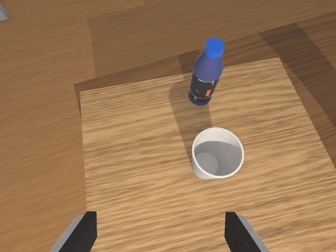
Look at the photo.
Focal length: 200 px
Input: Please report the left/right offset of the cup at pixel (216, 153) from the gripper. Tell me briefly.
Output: 0.104 metres right, approximately.
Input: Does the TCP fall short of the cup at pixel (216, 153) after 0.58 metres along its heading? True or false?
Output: False.
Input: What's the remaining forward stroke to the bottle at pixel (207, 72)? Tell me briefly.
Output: Roughly 0.237 metres ahead of the tips.
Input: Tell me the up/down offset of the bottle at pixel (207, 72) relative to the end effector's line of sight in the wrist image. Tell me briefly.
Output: I'd say 0.126 metres up.
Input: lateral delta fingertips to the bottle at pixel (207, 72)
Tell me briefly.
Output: Approximately 0.076 metres right.
